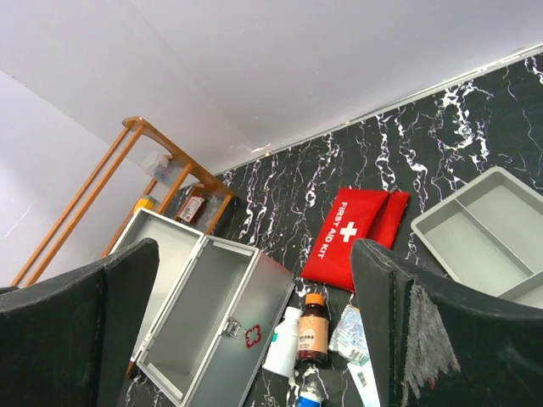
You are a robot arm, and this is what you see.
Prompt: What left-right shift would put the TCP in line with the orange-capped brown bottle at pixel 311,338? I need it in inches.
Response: 2.6 inches right

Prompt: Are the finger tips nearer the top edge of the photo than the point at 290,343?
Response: yes

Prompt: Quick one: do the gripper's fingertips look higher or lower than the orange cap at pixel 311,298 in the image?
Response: higher

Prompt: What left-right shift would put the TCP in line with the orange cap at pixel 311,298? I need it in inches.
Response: 2.9 inches right

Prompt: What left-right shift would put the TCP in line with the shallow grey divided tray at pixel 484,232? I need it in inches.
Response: 11.7 inches right

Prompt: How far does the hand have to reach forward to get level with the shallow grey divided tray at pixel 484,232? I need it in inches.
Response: around 6.7 inches

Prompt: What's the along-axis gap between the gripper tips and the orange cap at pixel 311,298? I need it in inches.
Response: around 5.4 inches

